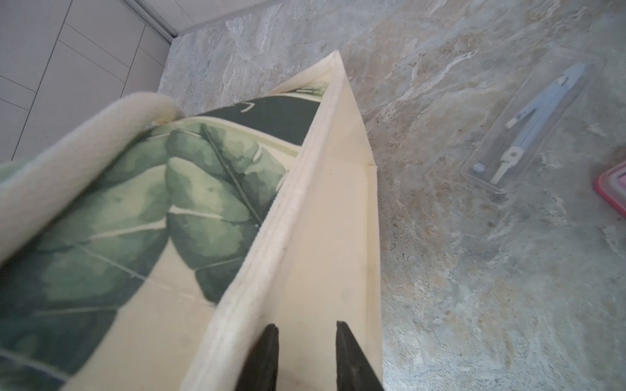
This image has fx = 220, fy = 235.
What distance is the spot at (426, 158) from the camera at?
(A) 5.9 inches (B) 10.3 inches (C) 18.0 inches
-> B
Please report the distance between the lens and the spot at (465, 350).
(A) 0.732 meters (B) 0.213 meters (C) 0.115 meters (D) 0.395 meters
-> B
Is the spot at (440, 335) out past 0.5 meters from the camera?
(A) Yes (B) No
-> B
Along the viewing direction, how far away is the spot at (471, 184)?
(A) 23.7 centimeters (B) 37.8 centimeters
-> A
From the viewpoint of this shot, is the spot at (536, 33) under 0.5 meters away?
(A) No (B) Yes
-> B
